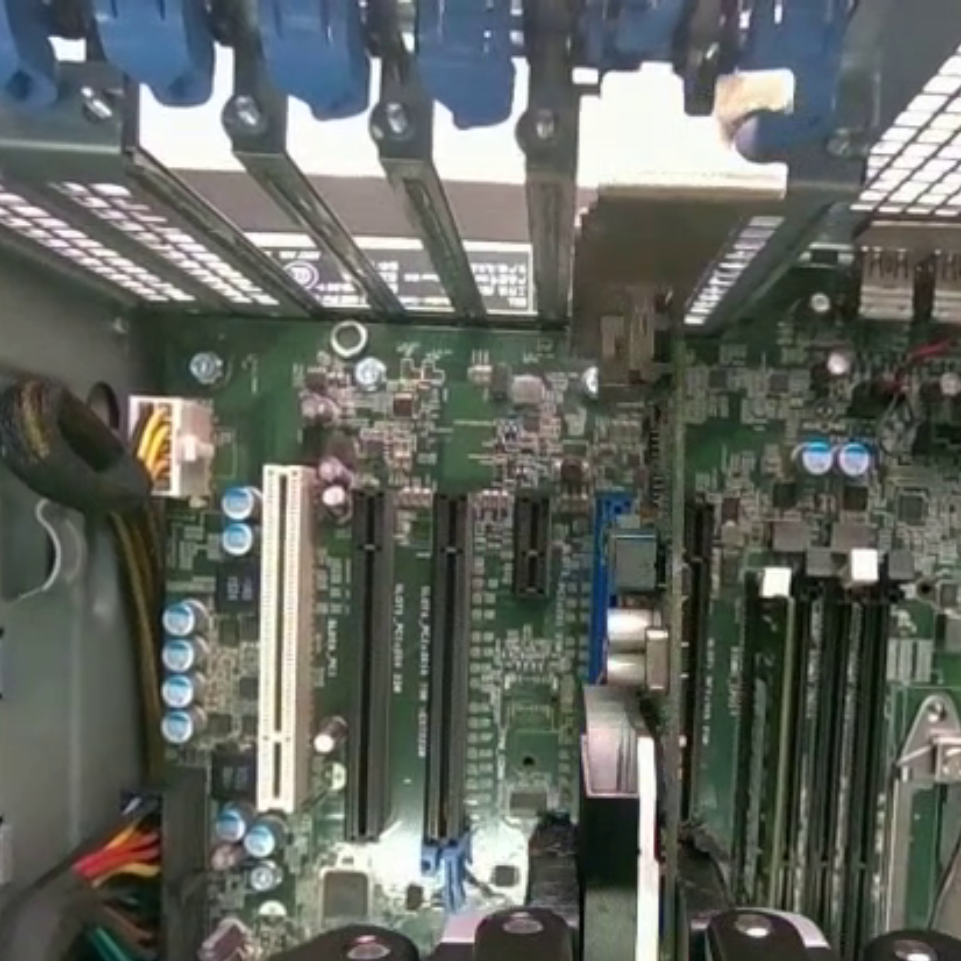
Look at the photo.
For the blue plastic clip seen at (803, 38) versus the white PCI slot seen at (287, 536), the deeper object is the white PCI slot.
